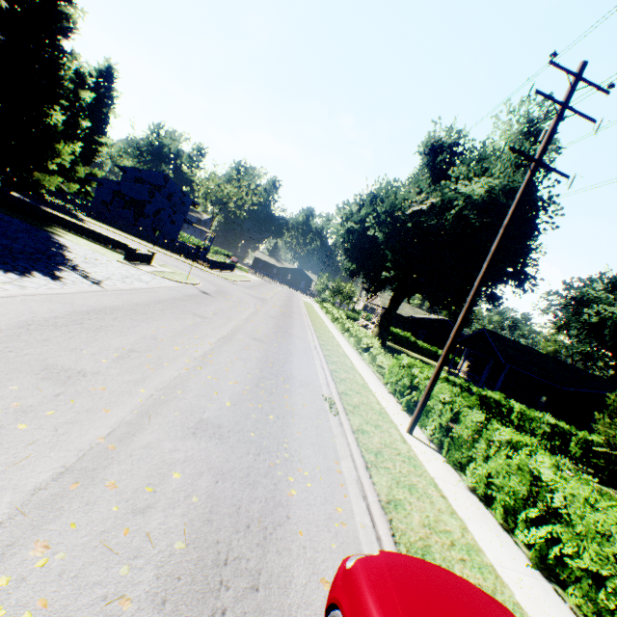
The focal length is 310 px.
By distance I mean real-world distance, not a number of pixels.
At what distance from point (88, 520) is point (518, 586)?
6.22m

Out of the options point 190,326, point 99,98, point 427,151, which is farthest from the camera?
point 99,98

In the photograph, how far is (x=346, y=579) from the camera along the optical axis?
287 cm

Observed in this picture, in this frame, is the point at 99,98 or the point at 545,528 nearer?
the point at 545,528

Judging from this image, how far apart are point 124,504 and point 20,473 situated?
3.75ft

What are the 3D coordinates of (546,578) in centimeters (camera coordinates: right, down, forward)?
(413, 469, 536)

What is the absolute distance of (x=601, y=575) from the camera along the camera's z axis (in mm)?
5387

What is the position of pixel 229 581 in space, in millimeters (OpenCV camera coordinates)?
(-815, 2836, 3201)

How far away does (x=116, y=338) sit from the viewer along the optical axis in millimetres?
7633

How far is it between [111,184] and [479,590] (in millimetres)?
47677

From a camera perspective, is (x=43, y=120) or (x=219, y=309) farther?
(x=43, y=120)

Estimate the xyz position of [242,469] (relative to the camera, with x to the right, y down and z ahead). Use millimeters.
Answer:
(-1059, 2589, 4945)

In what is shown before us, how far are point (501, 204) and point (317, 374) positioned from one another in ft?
66.9

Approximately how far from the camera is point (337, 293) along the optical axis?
225 ft

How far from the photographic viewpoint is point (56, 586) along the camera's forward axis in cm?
258

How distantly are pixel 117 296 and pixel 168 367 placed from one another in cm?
545

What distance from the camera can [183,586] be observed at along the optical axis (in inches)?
117

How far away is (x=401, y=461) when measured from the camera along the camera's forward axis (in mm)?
7488

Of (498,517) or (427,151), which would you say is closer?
(498,517)

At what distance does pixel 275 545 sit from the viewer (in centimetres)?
386

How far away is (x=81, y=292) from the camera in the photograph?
9852 millimetres

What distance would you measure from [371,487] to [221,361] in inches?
212

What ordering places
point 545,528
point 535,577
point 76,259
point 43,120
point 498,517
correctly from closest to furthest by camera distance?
point 535,577 < point 545,528 < point 498,517 < point 76,259 < point 43,120
